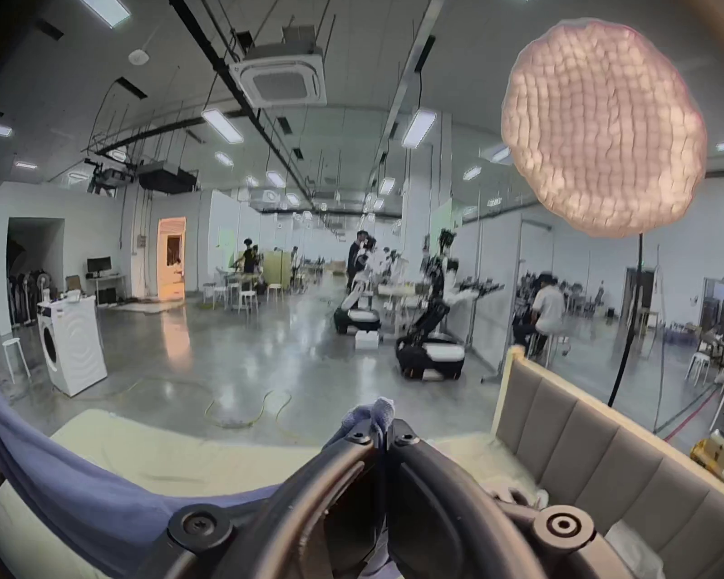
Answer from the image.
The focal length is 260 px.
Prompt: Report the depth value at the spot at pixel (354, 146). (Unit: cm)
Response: 739.3 centimeters

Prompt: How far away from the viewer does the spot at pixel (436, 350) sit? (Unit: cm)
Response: 238.5 centimeters

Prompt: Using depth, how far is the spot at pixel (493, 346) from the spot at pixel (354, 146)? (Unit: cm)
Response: 725.8 centimeters

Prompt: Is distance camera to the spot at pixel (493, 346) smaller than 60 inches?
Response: nope

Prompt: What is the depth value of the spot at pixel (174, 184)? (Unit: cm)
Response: 539.2 centimeters

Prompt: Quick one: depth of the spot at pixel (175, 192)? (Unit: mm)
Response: 5847 millimeters

